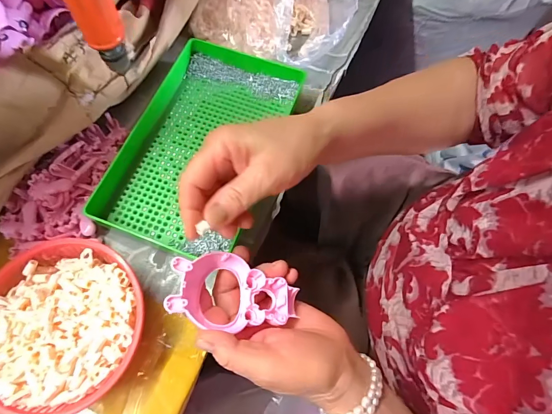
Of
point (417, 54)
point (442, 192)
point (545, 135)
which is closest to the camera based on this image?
point (545, 135)

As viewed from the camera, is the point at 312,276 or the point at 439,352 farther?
the point at 312,276

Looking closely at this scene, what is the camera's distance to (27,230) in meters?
0.307

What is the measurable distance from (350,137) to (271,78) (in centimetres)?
16.9

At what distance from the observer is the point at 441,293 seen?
30.3 cm

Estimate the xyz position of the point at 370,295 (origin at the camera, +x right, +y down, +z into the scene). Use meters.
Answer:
(0.105, 0.101, 0.391)

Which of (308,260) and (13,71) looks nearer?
(13,71)

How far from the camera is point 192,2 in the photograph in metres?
0.402

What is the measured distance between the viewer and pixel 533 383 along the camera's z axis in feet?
0.681

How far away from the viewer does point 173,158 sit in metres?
0.361

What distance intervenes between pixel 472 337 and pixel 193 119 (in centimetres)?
32.9

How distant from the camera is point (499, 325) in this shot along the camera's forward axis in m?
0.228

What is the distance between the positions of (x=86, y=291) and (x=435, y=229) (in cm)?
33.6

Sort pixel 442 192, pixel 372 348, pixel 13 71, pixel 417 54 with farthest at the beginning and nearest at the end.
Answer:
1. pixel 417 54
2. pixel 442 192
3. pixel 372 348
4. pixel 13 71

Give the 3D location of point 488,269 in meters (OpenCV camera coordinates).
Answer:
(0.156, 0.046, 0.264)

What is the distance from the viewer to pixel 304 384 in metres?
0.224

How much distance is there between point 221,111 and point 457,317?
0.999 feet

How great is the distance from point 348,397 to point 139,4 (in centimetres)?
46.5

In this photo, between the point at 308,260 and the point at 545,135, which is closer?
the point at 545,135

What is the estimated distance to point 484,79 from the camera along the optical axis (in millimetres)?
329

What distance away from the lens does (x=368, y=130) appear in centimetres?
28.7

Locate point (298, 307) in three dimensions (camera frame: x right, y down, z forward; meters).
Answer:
(0.018, 0.086, 0.289)

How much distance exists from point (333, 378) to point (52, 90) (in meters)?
0.362
